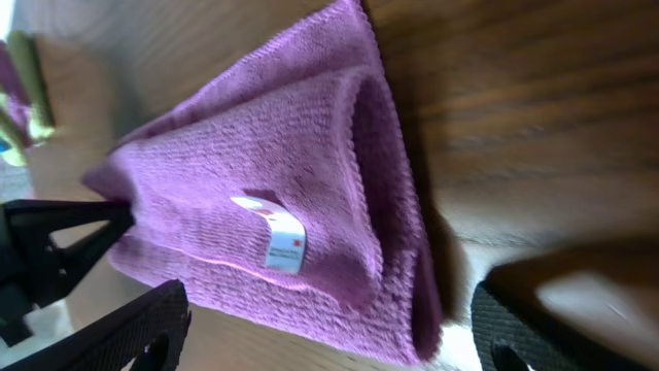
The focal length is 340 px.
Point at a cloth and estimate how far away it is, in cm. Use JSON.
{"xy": [282, 135], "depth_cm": 10.6}
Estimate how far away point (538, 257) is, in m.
0.083
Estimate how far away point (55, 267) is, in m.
0.233
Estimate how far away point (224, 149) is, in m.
0.130
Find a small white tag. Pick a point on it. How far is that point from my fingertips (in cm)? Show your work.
Where the fingertips would meet: at (325, 306), depth ≈ 9.5 cm
Small white tag: at (284, 256), depth ≈ 12.7 cm
Forward = object depth - fingertip depth = 12.7 - 9.5 = 3.2 cm
Right of the fingertips ≈ -1.6 cm
Down from the fingertips ≈ -0.8 cm
Straight-line distance = √(forward² + right² + down²) = √(3.2² + (-1.6)² + (-0.8)²) = 3.7 cm
